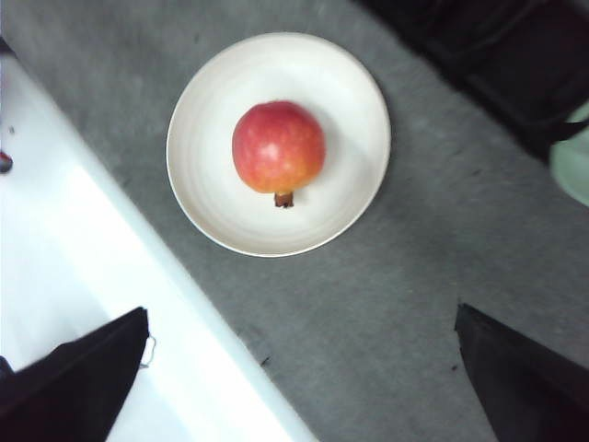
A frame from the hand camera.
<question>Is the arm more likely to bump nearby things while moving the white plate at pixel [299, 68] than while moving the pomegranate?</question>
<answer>Yes</answer>
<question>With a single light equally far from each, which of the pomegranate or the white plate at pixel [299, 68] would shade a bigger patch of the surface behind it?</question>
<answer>The white plate</answer>
